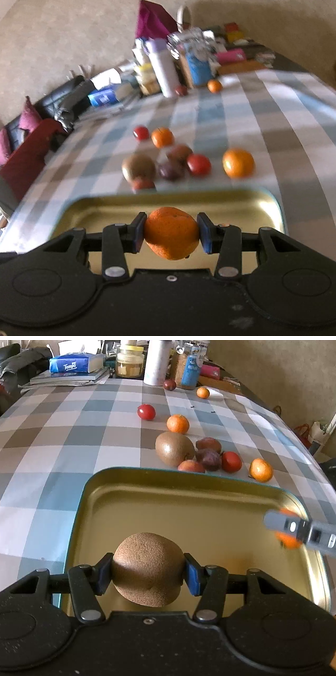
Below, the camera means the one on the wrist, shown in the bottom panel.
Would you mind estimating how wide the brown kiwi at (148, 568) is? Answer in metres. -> ~0.050 metres
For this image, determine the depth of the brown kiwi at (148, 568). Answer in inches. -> ~4.7 inches
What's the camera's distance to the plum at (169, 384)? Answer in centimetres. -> ~47.5 centimetres
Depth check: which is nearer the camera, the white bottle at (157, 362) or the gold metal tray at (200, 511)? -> The gold metal tray
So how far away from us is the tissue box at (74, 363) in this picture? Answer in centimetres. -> ~46.5 centimetres
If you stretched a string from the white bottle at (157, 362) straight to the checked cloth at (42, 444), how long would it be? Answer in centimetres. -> ~40.8 centimetres
